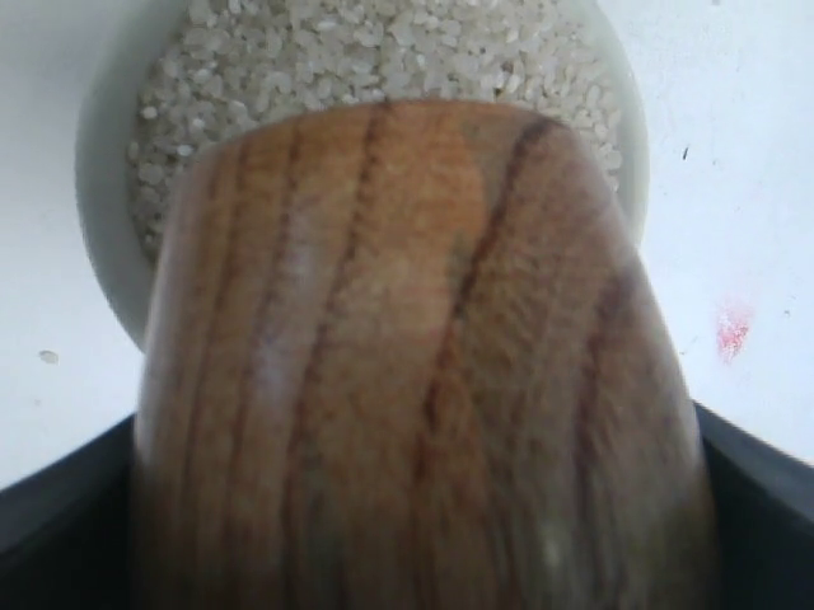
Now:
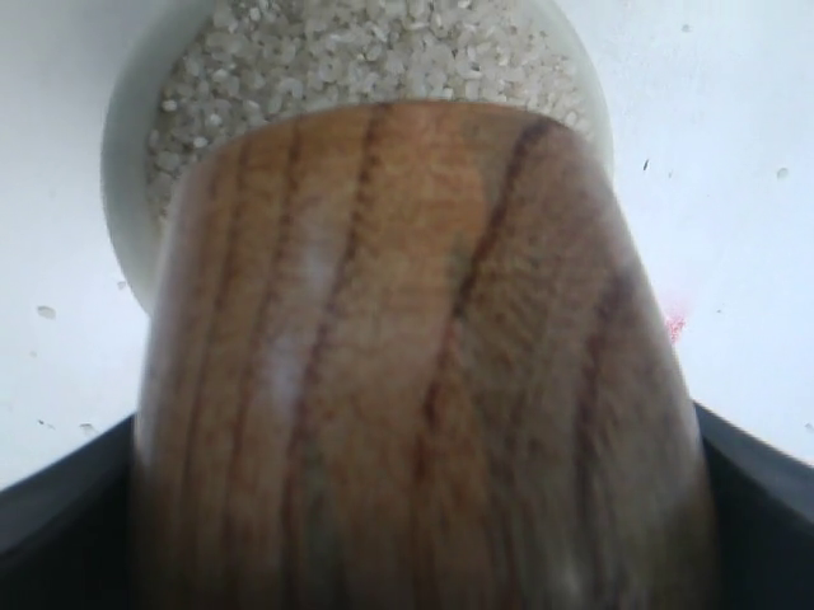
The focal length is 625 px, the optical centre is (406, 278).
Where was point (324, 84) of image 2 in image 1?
[315, 76]
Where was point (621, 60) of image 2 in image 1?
[647, 41]
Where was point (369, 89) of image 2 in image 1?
[364, 80]
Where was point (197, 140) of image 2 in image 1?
[182, 148]
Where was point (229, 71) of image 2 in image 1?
[211, 70]
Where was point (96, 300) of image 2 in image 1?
[98, 340]
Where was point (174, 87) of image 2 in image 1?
[153, 91]
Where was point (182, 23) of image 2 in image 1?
[156, 21]
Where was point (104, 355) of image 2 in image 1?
[110, 399]
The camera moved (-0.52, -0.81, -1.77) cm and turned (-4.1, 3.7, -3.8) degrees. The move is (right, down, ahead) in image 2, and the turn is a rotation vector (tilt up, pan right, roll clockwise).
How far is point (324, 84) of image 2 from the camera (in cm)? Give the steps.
Same point in image 1: (315, 76)
Lens distortion: small
With the camera's turn undone = (315, 76) rotated by (4.1, -3.7, 3.8) degrees = (286, 16)
Disparity in y = 16 − 84 = -68 px
Pixels from centre = 16 − 278 = -262 px
Depth = (focal length × move down − pixels from centre × move ahead) / disparity = (625 × (-0.81) − (-262) × (-1.77)) / (-68) = (-506.25 − 463.74) / (-68) = -969.99 / (-68) = 14.3 cm
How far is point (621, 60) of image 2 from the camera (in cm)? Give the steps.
Same point in image 1: (647, 41)
Lens distortion: small
With the camera's turn undone = (647, 41) rotated by (4.1, -3.7, 3.8) degrees = (625, 10)
Disparity in y = 10 − 60 = -50 px
Pixels from centre = 10 − 278 = -268 px
Depth = (focal length × move down − pixels from centre × move ahead) / disparity = (625 × (-0.81) − (-268) × (-1.77)) / (-50) = (-506.25 − 474.36) / (-50) = -980.61 / (-50) = 19.6 cm
